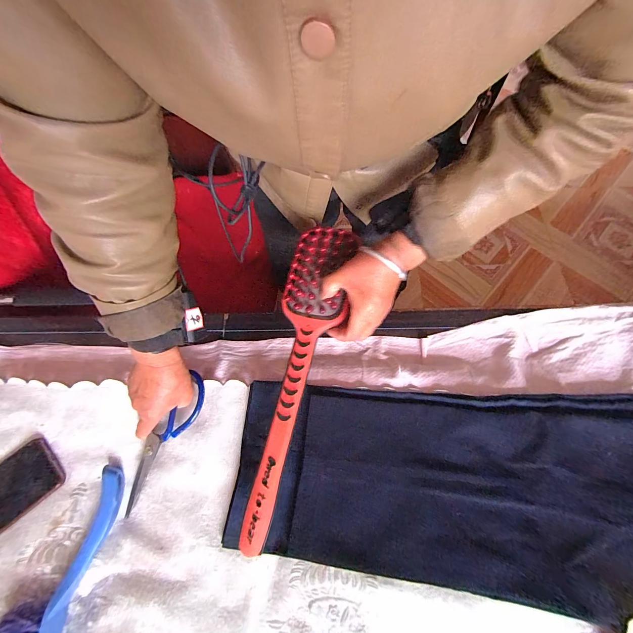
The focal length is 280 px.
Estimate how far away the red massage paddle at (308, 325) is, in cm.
33.9
